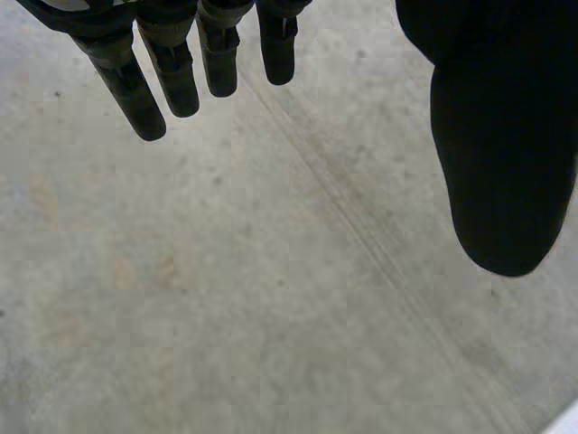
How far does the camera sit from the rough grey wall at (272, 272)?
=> Estimated at 46.5 centimeters.
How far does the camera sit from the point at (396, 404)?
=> Estimated at 42.1 centimeters.
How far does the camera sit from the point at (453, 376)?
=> Estimated at 43.6 centimeters.
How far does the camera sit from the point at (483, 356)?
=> Estimated at 44.6 centimeters.
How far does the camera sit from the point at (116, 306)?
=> Estimated at 43.8 centimeters.
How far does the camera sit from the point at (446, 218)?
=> Estimated at 50.9 centimeters.
